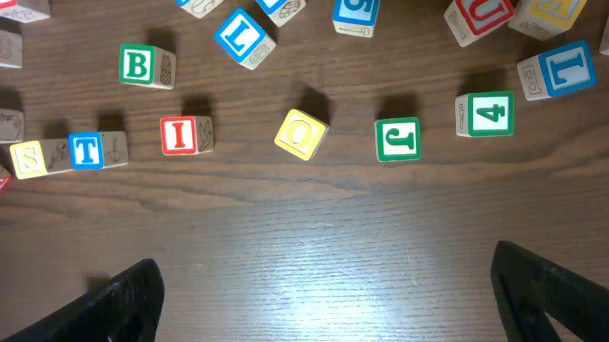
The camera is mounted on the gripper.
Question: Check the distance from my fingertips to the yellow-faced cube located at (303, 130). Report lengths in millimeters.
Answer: About 154 millimeters

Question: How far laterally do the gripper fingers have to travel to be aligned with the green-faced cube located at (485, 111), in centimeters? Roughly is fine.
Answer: Right 11 centimeters

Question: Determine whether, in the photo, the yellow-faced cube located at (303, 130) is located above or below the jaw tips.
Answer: Above

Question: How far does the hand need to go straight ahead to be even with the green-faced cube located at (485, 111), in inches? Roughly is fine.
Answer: About 6 inches

